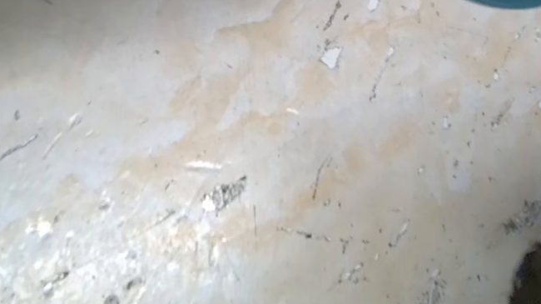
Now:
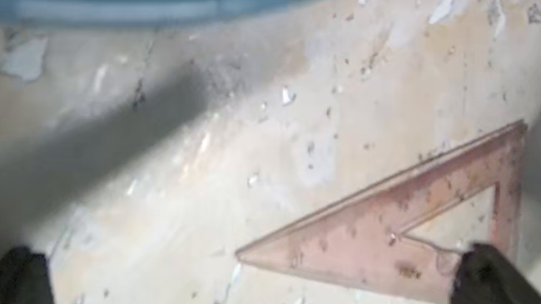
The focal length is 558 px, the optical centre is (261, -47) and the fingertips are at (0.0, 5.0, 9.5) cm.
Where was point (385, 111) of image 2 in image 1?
[504, 158]
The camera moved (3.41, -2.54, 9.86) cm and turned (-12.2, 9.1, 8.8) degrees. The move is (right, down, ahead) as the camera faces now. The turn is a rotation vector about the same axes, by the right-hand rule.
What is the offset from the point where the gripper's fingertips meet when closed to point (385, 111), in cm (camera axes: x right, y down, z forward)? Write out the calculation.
Match in image 1: (504, 158)
Lens distortion: small
With the camera's turn undone = (504, 158) rotated by (12.2, -9.1, -8.8) degrees = (413, -5)
Disparity in y = -5 - 111 = -116 px
Pixels from centre = -5 - (-47) = 42 px
Depth = (focal length * move down - pixels from centre * move ahead) / disparity = (558 * (-2.54) - 42 * 9.86) / (-116) = (-1417.32 - 414.12) / (-116) = -1831.44 / (-116) = 15.8 cm
Right of the camera ≈ 3.5 cm
Down from the camera ≈ 4.2 cm
From the fingertips = (right, down, depth) - fingertips = (3.5, 4.2, 15.8) - (0.0, 5.0, 9.5) = (3.5, -0.8, 6.3) cm
Between the fingers? no
